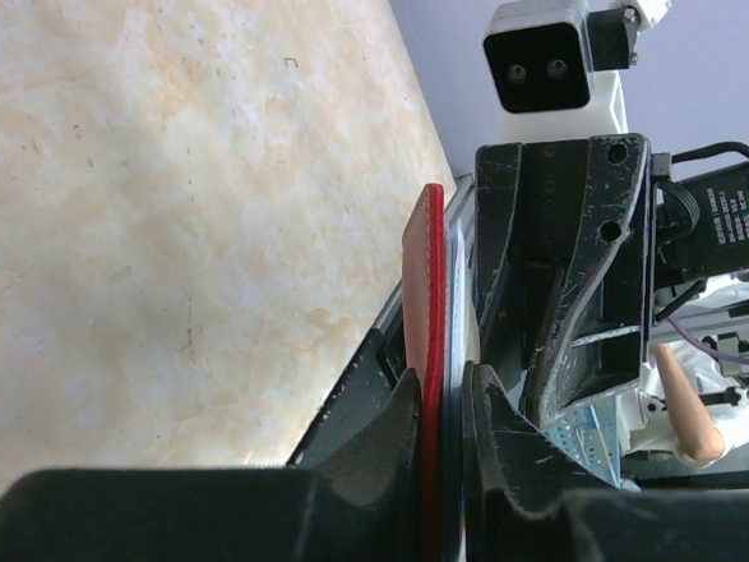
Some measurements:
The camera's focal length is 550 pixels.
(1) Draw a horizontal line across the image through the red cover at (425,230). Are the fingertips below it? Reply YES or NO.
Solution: YES
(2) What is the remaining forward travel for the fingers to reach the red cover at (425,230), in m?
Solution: 0.014 metres
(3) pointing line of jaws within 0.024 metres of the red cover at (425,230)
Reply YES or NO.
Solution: NO
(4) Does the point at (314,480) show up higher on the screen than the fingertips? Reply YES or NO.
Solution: NO
